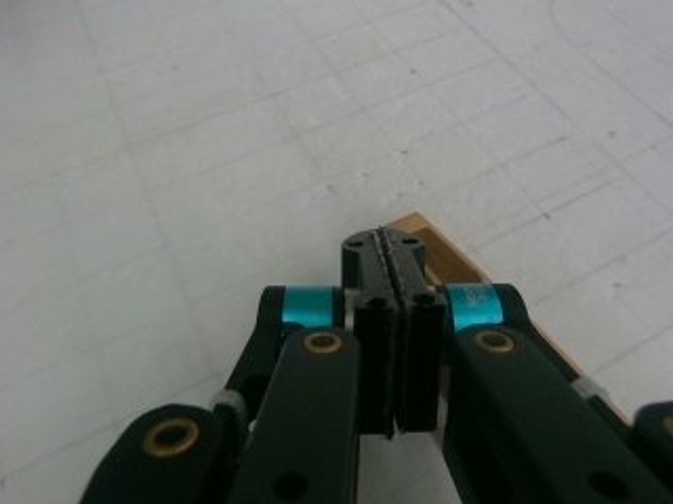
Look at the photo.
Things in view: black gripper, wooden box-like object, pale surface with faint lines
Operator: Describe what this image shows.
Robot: A black robot gripper with teal bands is over a pale, scuffed surface marked with faint lines, partly blocking the view of a tan wooden object.
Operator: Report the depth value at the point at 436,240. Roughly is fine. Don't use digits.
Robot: Ten centimetres.
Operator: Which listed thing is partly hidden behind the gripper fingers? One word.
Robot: Box
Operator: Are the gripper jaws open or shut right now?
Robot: They're shut, with the two fingertips pressed together.
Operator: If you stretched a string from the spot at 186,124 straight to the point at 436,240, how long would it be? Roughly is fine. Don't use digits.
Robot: Nine centimetres.
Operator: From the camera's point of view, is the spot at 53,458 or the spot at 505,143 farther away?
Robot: The spot at 505,143.
